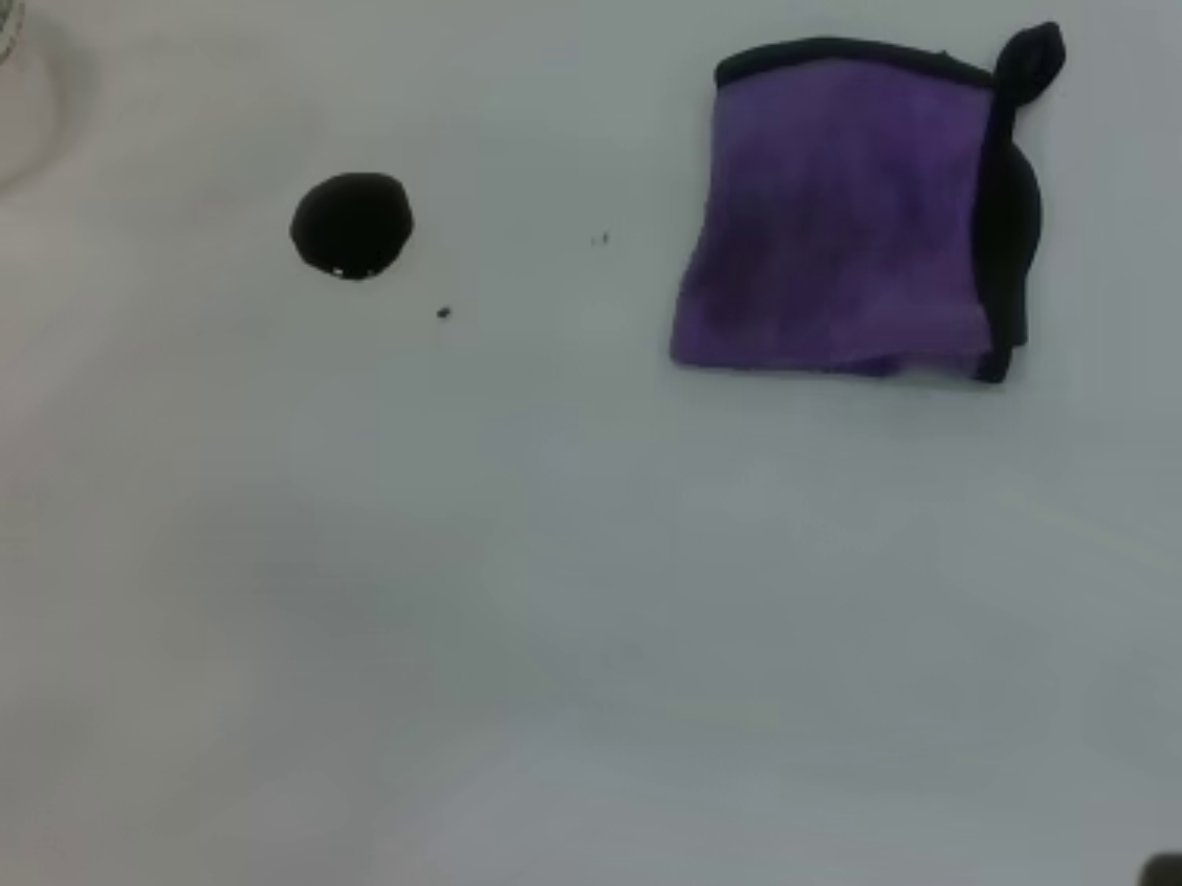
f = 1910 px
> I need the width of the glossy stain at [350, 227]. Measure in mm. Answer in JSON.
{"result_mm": 38}
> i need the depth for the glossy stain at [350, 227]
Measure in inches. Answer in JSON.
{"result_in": 24.0}
